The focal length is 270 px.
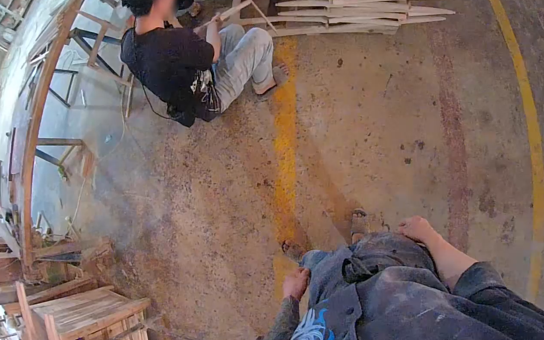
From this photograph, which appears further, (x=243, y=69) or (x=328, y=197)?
(x=328, y=197)

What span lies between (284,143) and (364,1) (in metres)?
0.90

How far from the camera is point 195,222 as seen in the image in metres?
1.59

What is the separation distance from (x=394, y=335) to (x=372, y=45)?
5.263 ft

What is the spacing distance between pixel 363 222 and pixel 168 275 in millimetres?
1281

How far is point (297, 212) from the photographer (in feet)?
4.62

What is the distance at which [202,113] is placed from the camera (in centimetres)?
122.9

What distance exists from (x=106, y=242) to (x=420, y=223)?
84.33 inches

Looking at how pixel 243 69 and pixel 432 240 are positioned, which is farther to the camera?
pixel 243 69

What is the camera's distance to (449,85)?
4.160ft

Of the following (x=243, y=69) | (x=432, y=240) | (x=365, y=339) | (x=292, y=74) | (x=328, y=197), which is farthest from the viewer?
(x=292, y=74)

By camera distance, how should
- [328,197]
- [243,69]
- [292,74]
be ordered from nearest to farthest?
[243,69] → [328,197] → [292,74]

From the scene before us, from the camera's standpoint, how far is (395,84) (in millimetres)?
1361

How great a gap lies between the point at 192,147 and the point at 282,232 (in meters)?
0.77

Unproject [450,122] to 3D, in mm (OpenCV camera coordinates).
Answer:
(1002, -266, 1245)

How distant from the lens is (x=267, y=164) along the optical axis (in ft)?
4.95

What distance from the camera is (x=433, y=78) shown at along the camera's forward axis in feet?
4.29

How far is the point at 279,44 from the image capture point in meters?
1.56

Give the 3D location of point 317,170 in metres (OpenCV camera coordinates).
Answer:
(0.242, 0.003, 1.413)

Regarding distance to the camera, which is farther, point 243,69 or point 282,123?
point 282,123

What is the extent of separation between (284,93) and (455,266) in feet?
4.34

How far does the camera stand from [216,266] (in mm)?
1518

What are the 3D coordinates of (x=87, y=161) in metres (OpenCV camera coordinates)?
(-1.659, -0.051, 1.963)
